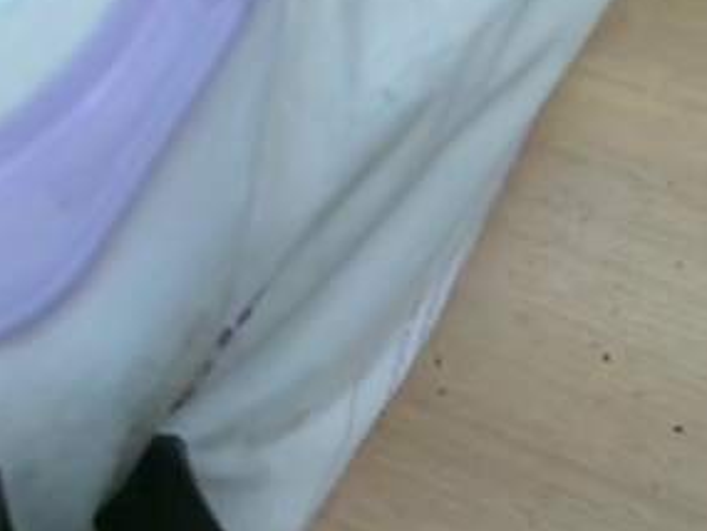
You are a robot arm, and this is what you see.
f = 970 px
Q1. From this vantage point, how far off is the point at 358,428? Answer in mm.
A1. Somewhere near 160 mm.

Q2. Under 130 mm from the camera, the point at 599,93?
A2. no

Q3. Tell me how far it is between the point at 408,356 and the point at 358,428. Answer in mm.
A3. Roughly 15 mm.

Q4. Estimate how far from the lens the point at 1,499 is. Answer in mm.
A4. Roughly 96 mm.

Q5. farther from camera: the point at 360,1 or the point at 671,48?
A5. I'd go with the point at 671,48.

Q6. Distance, the point at 241,219 to the point at 1,499? Answer in mm.
A6. Straight line: 45 mm.

Q7. From the viewpoint of this shot, is the point at 241,219 under 300 mm away?
A7. yes

